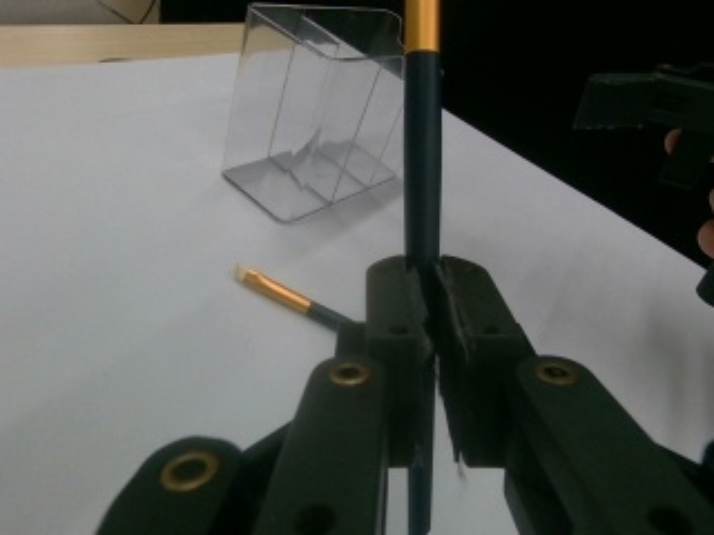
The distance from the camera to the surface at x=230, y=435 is 183mm.
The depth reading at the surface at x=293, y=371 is 213mm.
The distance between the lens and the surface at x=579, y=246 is 378mm.
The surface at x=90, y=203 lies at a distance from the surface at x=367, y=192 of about 169mm.
